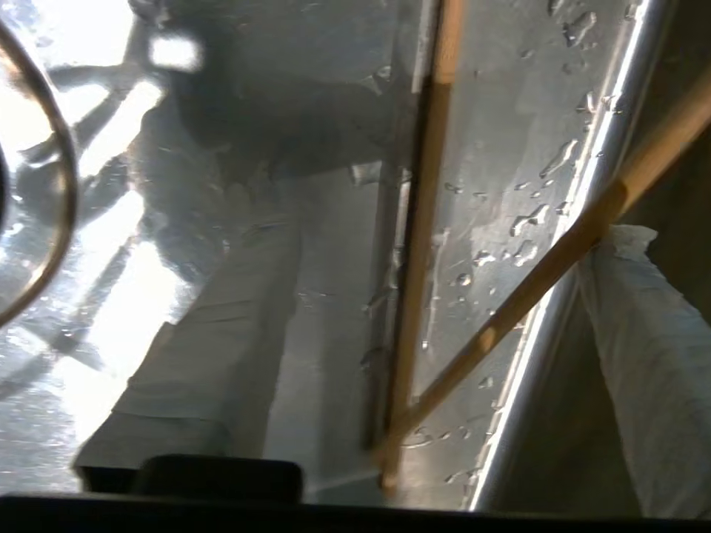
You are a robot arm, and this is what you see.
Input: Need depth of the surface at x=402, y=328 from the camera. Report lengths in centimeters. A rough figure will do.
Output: 19
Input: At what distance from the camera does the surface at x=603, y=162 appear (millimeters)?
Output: 181
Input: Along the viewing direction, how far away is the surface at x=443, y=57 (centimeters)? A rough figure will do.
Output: 15
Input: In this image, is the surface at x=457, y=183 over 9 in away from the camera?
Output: no
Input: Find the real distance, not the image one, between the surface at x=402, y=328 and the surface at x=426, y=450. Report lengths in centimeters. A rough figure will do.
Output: 8
